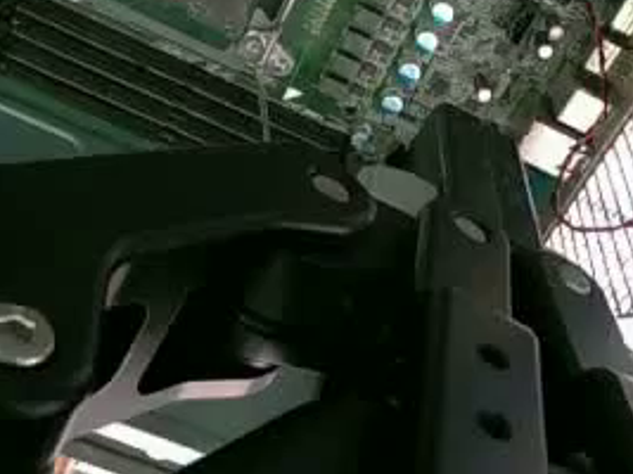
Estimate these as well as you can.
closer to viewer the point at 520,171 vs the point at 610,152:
the point at 520,171
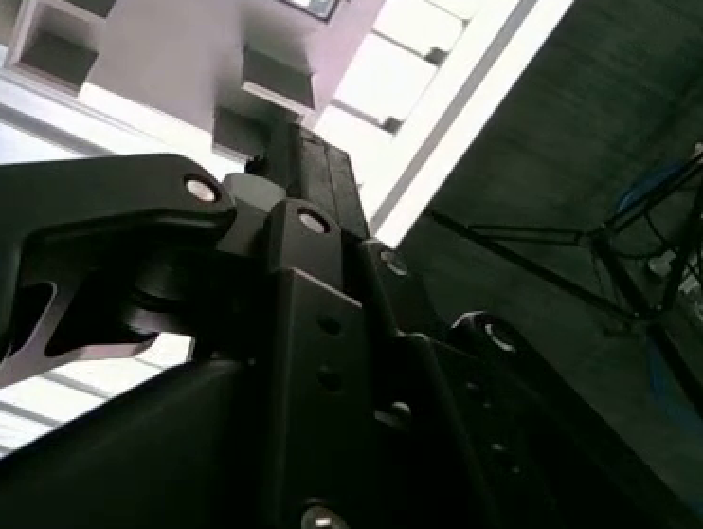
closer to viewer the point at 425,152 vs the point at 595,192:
the point at 425,152
